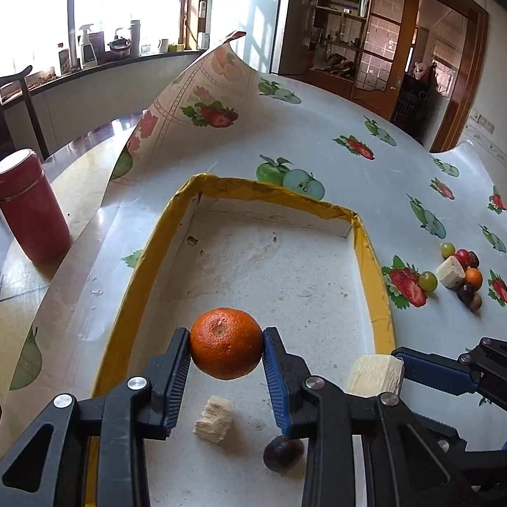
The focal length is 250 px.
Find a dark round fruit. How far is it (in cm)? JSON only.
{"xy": [282, 453], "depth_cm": 12.0}
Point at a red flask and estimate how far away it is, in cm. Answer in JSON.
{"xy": [29, 205], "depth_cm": 20.3}
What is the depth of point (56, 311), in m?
0.176
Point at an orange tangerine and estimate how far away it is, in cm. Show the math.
Location: (226, 344)
Opposite edges: (190, 344), (263, 344)
Apparent size = 263 - 190 = 73 px
Physical size ≈ 3.4 cm
Depth = focal length × physical size / apparent size = 250 × 3.4 / 73 = 11.6 cm
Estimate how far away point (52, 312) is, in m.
0.171
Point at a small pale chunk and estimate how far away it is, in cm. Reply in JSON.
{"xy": [214, 419], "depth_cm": 12.8}
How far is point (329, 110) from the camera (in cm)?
42.1
